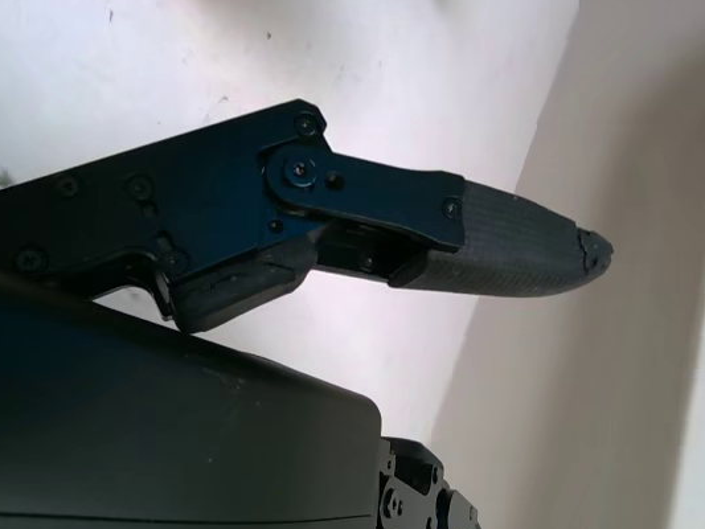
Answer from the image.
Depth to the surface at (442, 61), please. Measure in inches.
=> 19.8 in
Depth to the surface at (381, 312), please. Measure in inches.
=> 19.4 in
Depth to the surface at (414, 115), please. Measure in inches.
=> 18.6 in
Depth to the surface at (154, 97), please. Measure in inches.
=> 9.0 in
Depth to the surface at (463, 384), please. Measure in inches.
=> 28.5 in
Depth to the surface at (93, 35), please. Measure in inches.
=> 7.9 in
